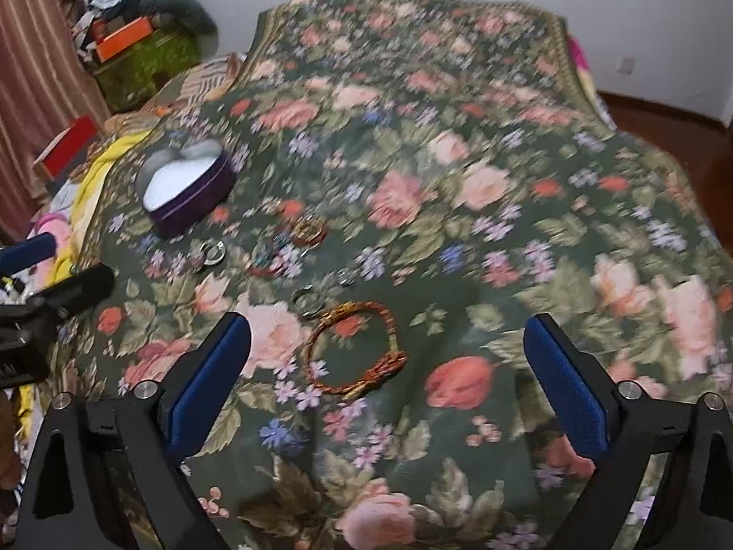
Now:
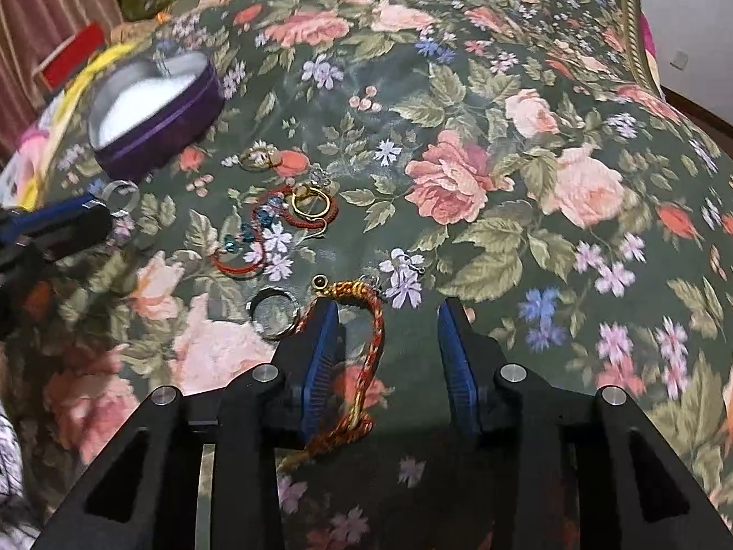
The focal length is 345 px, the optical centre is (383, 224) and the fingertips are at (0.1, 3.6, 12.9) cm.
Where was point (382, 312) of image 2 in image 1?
[359, 285]
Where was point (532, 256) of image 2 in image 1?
[447, 232]
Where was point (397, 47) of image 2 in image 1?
[351, 120]
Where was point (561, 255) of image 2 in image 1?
[465, 228]
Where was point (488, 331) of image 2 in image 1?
[420, 274]
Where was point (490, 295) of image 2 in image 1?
[422, 257]
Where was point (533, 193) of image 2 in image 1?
[448, 197]
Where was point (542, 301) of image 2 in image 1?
[453, 251]
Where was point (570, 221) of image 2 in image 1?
[472, 207]
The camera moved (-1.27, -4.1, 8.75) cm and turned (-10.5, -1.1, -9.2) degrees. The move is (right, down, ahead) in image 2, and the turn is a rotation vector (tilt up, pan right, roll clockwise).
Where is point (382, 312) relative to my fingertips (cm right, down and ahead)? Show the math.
Same point in image 1: (359, 285)
Lens distortion: small
Corrected for the turn = (359, 285) rotated by (10.5, 1.1, 9.2) degrees = (362, 217)
Shift in y = 217 - 312 = -95 px
Pixels from centre = 217 - 224 = -7 px
Depth = (focal length · move down - pixels from centre · move ahead) / shift = (345 · (-4.1) - (-7) · 8.75) / (-95) = (-1414.5 - (-61.25)) / (-95) = -1353.25 / (-95) = 14.2 cm
Right of the camera = (x - centre x) · depth / focal length = (382 - 383) · 14.2 / 345 = 0.0 cm
Down from the camera = (y - centre y) · depth / focal length = (312 - 224) · 14.2 / 345 = 3.6 cm
Offset = (right, down, depth) - fingertips = (0.0, 3.6, 14.2) - (0.1, 3.6, 12.9) = (-0.1, 0.0, 1.3) cm
Is that point where the fingertips would close? maybe
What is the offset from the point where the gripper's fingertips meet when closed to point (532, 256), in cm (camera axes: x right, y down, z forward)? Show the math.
Same point in image 1: (447, 232)
Lens distortion: small
Corrected for the turn = (447, 232) rotated by (10.5, 1.1, 9.2) degrees = (458, 179)
Shift in y = 179 - 256 = -77 px
Pixels from centre = 179 - 224 = -45 px
Depth = (focal length · move down - pixels from centre · move ahead) / shift = (345 · (-4.1) - (-45) · 8.75) / (-77) = (-1414.5 - (-393.75)) / (-77) = -1020.75 / (-77) = 13.3 cm
Right of the camera ≈ 6.1 cm
Down from the camera ≈ 1.3 cm
Offset = (right, down, depth) - fingertips = (6.1, 1.3, 13.3) - (0.1, 3.6, 12.9) = (6.0, -2.3, 0.4) cm
Is that point where the fingertips would close? no
